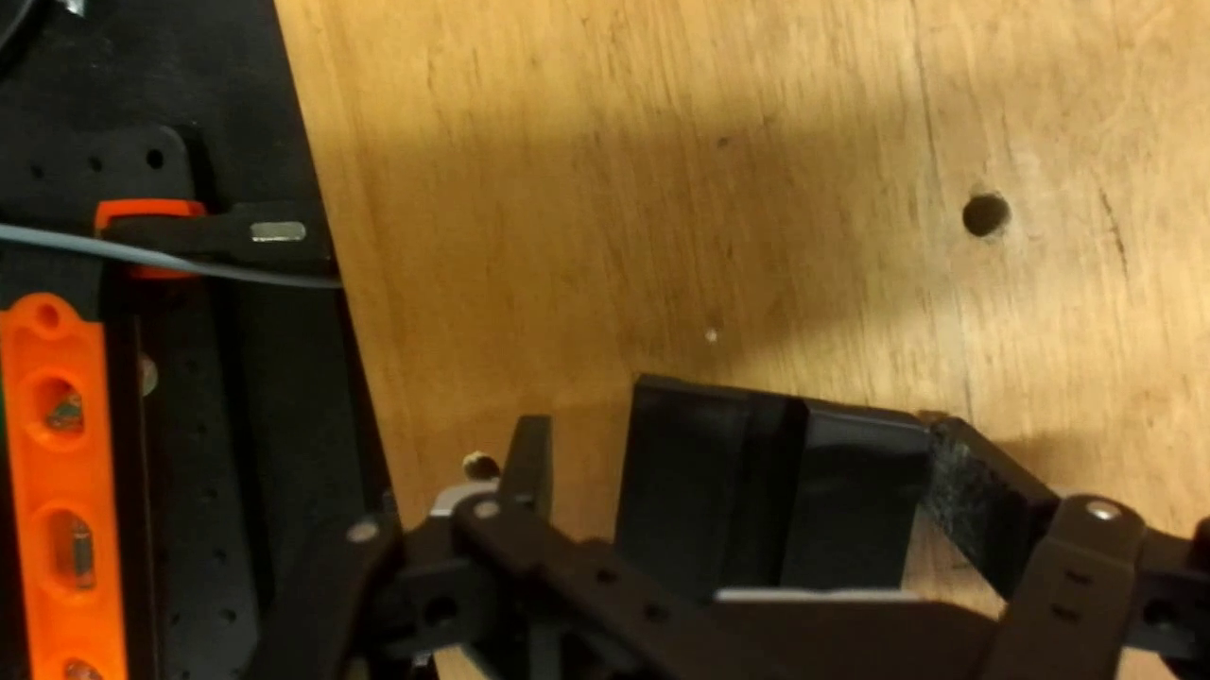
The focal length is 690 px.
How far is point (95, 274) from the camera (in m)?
0.235
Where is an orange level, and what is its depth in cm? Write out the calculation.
Position in the image: (61, 491)
Endpoints: (13, 491), (113, 484)
Apparent size = √((113 - 13)² + (491 - 484)²) = 100 px
Actual size ≈ 3.8 cm
Depth = focal length · actual size / apparent size = 690 · 3.8 / 100 = 26.2 cm
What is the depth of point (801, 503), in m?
0.152
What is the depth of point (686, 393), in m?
0.153
